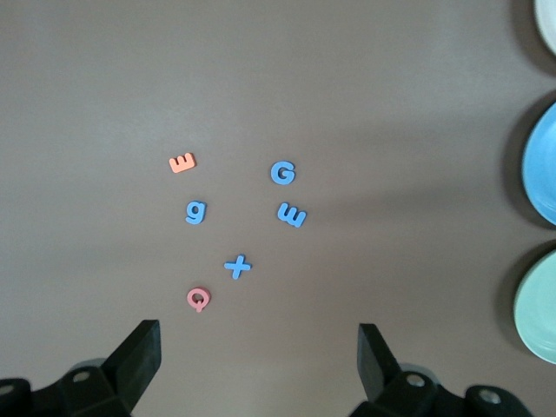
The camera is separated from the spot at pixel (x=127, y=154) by 47 cm.
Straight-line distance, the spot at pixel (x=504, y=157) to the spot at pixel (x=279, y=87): 32 cm.
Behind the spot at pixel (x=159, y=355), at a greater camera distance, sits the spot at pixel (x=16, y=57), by 28 cm.
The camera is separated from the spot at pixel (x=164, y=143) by 46 cm.
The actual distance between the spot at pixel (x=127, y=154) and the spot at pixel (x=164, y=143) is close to 6 cm.
